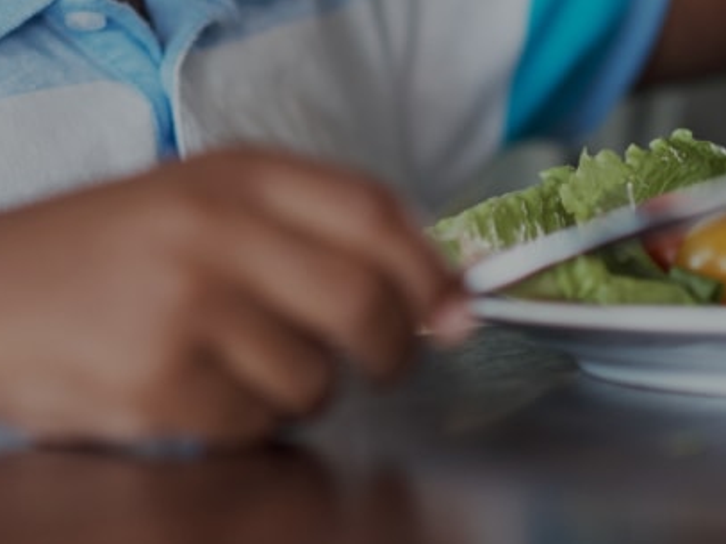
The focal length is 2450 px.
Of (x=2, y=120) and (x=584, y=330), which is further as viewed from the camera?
(x=2, y=120)

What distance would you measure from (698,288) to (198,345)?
19 cm

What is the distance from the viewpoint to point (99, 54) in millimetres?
1250

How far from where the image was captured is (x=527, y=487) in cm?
60

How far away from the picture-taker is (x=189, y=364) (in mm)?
650

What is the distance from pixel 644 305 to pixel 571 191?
0.46 feet

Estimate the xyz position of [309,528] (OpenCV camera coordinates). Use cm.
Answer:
(-1, 6, 55)

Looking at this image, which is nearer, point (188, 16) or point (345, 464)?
point (345, 464)

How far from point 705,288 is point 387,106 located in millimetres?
801

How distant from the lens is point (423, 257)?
65 centimetres

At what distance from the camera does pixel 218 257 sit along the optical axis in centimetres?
64

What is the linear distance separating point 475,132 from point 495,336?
0.70 meters

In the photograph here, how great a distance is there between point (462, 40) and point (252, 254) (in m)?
0.94

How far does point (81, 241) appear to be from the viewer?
0.65 m

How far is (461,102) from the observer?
5.17 feet

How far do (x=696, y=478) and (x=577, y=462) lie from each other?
0.04 metres

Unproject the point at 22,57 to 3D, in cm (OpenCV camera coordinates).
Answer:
(-17, -11, 122)

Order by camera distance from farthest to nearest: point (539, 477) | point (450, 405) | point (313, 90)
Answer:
point (313, 90) > point (450, 405) > point (539, 477)

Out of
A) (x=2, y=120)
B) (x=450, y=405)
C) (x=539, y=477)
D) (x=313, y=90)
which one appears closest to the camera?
(x=539, y=477)

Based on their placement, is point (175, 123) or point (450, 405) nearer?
point (450, 405)

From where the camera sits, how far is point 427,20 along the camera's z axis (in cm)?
157

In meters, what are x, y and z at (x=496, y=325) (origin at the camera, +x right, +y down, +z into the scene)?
(0.05, 0.02, 0.87)

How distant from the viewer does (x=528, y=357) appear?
85 centimetres
